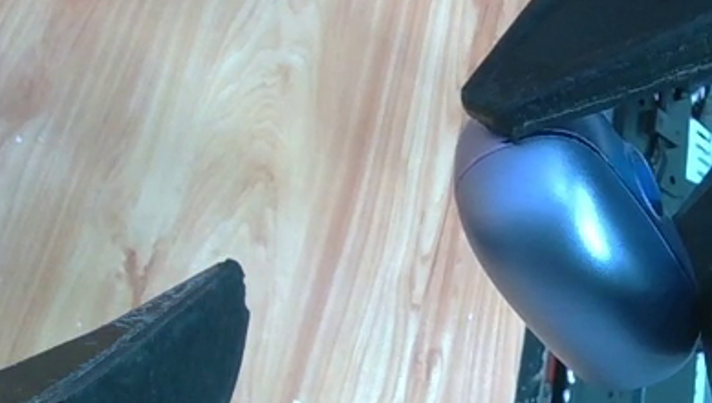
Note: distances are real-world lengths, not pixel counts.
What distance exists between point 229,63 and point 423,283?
0.448 feet

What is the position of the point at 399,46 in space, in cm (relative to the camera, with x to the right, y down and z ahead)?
(2.3, -7.9, 40.3)

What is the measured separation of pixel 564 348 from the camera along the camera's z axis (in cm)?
13.3

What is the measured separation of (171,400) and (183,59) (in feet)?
0.79

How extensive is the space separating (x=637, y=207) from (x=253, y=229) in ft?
0.76

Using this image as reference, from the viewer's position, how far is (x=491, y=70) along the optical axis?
5.01 inches

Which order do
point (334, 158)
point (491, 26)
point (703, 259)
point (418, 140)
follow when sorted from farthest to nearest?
point (491, 26)
point (418, 140)
point (334, 158)
point (703, 259)

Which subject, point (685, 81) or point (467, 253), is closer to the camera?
point (685, 81)

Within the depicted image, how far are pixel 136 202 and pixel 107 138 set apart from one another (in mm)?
26

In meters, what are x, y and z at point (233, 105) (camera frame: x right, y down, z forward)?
(-0.051, -0.041, 0.347)

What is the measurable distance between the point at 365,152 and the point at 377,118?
0.067ft

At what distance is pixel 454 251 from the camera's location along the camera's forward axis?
1.317ft

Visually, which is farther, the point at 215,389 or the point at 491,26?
the point at 491,26

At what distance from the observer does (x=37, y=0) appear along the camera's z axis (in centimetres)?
31.0

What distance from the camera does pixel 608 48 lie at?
0.11 m

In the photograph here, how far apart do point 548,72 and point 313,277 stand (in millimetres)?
245

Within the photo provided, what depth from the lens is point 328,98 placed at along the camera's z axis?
37.5 centimetres

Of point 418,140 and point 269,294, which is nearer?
point 269,294

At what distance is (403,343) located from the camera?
0.38 m

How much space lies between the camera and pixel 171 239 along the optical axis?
0.32 m

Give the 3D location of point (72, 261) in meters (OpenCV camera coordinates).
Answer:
(-0.100, 0.021, 0.302)

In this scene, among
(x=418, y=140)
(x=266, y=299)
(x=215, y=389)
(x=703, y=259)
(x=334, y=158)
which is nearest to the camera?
(x=215, y=389)

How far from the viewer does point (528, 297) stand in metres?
0.13
